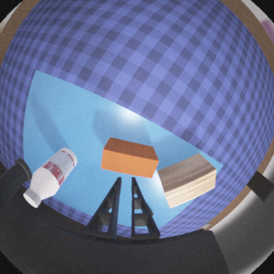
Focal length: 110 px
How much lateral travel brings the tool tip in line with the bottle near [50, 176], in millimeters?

130 millimeters to the left

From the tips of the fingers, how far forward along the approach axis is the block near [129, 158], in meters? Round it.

Approx. 0.04 meters

